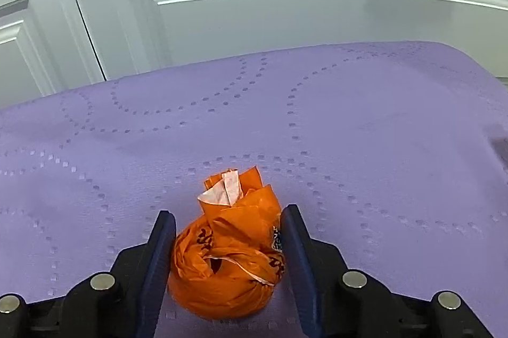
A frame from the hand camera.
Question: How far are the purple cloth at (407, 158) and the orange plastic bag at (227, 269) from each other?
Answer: About 0.119 meters apart.

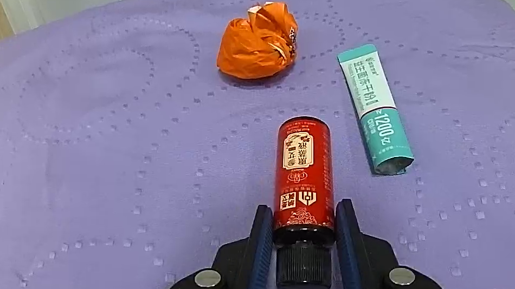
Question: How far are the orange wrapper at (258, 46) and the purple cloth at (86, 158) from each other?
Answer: About 0.116 meters apart.

